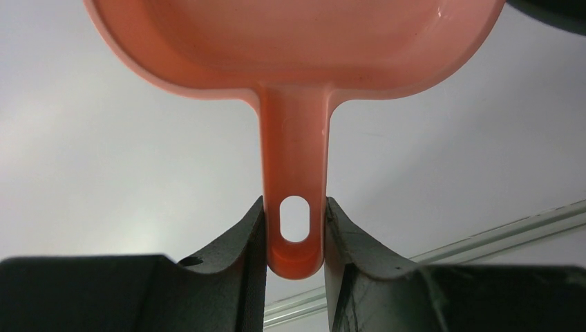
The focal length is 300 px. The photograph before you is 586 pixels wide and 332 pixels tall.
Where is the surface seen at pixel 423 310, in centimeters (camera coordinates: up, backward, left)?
(-1.7, -3.5, -1.5)

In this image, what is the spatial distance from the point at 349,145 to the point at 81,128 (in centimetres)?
30.6

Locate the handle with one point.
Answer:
(294, 229)

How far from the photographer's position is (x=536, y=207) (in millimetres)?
467

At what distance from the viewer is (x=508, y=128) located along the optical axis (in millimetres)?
370

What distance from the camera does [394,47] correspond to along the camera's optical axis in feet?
0.392

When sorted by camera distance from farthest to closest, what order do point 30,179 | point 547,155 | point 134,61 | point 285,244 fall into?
1. point 547,155
2. point 30,179
3. point 285,244
4. point 134,61

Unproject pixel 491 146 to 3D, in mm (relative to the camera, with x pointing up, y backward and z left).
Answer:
(25, -387, -253)

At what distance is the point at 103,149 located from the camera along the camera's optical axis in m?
0.344

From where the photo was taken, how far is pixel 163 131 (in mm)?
337

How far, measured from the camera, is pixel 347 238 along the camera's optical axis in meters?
0.093

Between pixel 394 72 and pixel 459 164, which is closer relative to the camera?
pixel 394 72

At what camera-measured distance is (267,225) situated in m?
0.121

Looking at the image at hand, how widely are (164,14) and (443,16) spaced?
0.346 ft

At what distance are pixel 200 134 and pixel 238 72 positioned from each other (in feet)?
0.798

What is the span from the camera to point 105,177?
36.7 cm

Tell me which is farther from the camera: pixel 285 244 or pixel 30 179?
pixel 30 179

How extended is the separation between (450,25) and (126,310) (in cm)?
12.6
